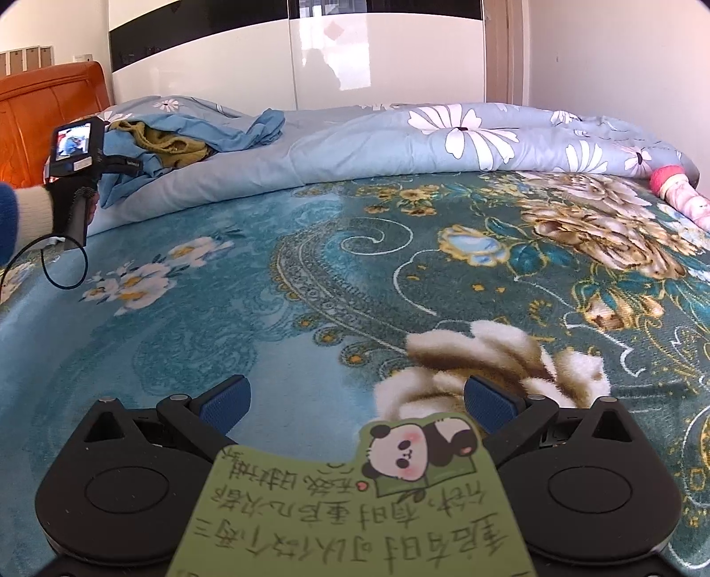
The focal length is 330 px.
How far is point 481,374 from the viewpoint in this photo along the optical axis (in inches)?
7.36

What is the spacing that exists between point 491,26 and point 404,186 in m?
3.381

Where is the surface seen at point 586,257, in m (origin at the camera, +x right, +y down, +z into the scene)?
(0.232, -0.040, 0.281)

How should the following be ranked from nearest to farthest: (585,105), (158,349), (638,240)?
(158,349), (638,240), (585,105)

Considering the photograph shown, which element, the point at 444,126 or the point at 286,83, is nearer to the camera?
the point at 444,126

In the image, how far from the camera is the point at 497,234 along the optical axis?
32.9 centimetres

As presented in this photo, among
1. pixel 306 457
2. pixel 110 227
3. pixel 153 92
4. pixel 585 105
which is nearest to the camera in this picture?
pixel 306 457

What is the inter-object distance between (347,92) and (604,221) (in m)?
1.492

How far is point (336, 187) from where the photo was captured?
18.94 inches

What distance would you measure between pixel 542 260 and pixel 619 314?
0.095 meters

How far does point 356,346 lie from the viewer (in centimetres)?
21.7

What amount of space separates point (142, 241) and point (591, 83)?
9.228 feet

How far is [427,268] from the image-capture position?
0.940ft

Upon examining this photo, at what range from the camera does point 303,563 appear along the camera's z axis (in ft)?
0.115

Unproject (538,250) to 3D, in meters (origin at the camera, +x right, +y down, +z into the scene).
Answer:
(0.179, -0.046, 0.296)

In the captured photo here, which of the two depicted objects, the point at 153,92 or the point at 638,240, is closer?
the point at 638,240

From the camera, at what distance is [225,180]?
1.518 feet

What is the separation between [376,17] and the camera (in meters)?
1.212

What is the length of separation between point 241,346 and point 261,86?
1635 millimetres

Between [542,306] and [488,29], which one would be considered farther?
[488,29]

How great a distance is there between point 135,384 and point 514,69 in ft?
12.243

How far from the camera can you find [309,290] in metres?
0.274

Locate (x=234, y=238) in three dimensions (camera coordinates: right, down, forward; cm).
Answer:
(-15.3, -7.0, 37.6)
